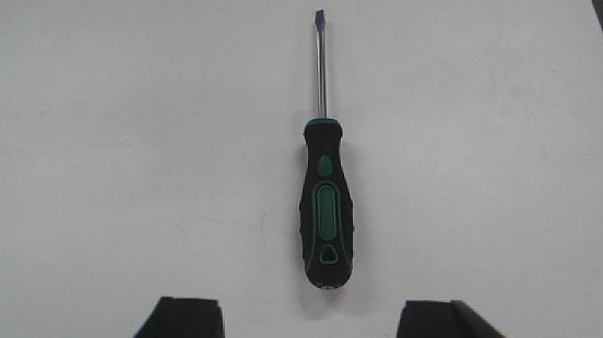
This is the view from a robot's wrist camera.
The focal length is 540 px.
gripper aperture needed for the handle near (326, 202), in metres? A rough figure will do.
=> 0.03m.
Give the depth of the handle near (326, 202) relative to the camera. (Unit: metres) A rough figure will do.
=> 0.31m.
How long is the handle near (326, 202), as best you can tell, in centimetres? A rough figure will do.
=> 11cm.
